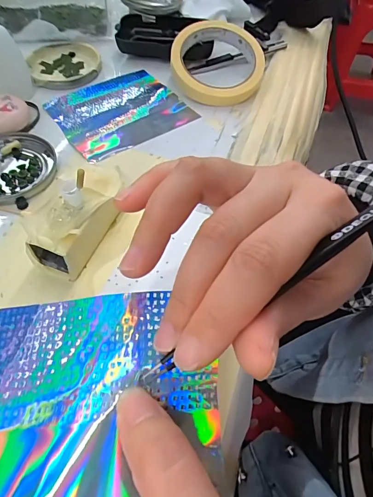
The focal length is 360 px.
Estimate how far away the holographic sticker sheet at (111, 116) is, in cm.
36.0
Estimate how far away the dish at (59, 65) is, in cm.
39.7
